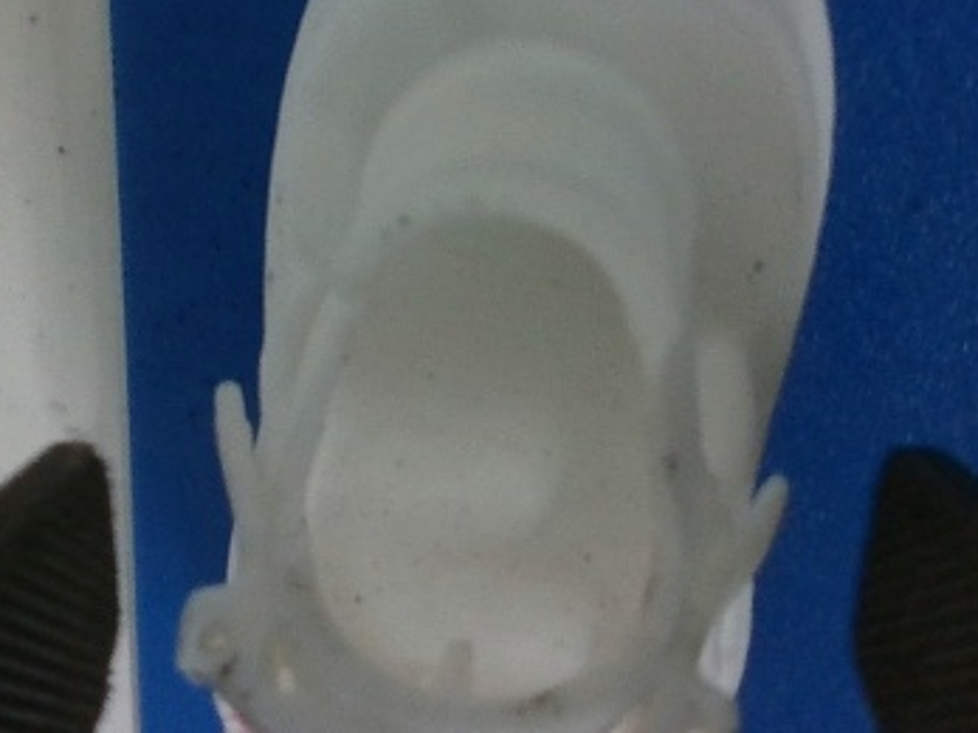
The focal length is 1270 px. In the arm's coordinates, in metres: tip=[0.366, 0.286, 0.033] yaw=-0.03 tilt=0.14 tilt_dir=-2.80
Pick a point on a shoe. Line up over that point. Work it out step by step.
Shoe: pixel (531, 255)
Where the gripper would land: (484, 482)
Error right in the picture ≈ 0.004 m
Error up in the picture ≈ 0.026 m
Picture right, in the arm's axes = (cos(yaw), sin(yaw)) = (cos(-0.03), sin(-0.03)) = (1.000, -0.030)
Picture up, in the arm's axes = (-sin(yaw), cos(yaw)) = (0.030, 1.000)
Move = error right × picture right + error up × picture up = 0.004 × (1.000, -0.030) + 0.026 × (0.030, 1.000) = (0.005, 0.026) m
Target = tip + move = (0.366, 0.286) + (0.005, 0.026) = (0.371, 0.312) m
Length of the move = √(0.005² + 0.026²) = 0.026 m
Lined up to begin with (within 0.02 m)? 0.026 ≥ 0.02, so no
